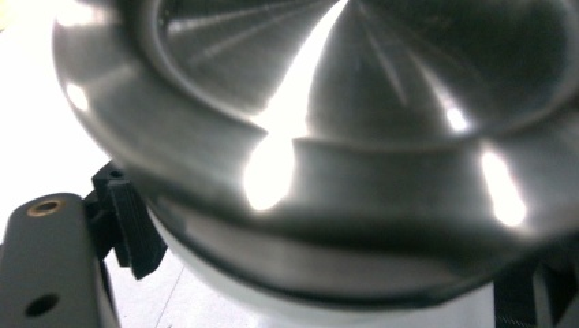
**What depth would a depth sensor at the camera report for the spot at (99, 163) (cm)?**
24.0 cm

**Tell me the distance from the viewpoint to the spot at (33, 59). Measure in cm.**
29.9 cm

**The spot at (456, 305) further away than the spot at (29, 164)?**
nope

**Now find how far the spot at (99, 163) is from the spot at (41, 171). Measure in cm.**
4.5 cm

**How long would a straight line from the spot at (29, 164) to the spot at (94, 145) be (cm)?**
5.1 cm

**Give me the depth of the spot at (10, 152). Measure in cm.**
24.5 cm

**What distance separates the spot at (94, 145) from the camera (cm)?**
24.8 cm

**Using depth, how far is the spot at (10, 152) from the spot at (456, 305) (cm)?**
35.9 cm

